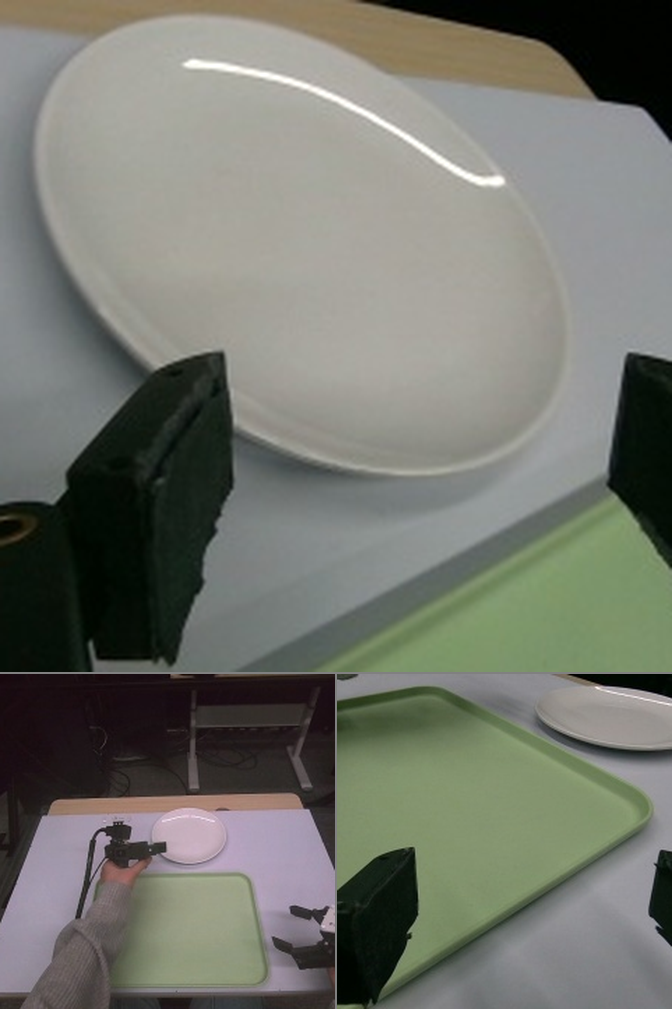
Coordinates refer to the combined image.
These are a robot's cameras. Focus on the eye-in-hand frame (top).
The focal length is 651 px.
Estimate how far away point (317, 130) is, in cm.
28.1
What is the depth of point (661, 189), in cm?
43.6
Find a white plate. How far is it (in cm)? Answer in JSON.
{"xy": [303, 240], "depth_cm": 24.3}
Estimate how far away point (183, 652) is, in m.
0.153
